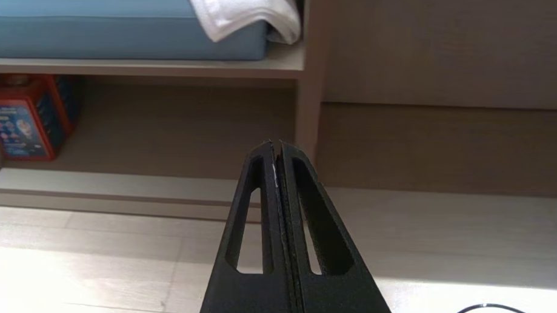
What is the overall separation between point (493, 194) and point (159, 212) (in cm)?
86.0

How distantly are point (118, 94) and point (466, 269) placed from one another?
1088 millimetres

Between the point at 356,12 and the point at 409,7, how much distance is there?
0.141 metres

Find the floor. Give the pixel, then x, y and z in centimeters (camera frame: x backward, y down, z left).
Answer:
[33, 282], at (-82.3, 28.2, 54.7)

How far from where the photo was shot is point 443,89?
1305mm

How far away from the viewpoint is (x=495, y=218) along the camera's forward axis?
1.014 meters

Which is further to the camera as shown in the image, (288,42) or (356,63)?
(356,63)

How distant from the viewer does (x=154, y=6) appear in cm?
67.6

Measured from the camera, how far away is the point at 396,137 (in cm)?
123.8

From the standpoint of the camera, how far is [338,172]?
1.121 meters

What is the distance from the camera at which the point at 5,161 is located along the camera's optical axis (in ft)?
3.262

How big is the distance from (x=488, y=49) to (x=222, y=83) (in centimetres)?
79.5

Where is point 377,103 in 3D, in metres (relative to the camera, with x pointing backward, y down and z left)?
(-1.350, -0.174, -0.326)

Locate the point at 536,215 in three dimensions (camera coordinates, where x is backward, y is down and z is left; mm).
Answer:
(-1028, 147, -635)

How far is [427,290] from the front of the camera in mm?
861

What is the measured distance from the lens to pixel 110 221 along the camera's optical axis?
95.9 centimetres

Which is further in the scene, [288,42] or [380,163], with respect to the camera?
[380,163]
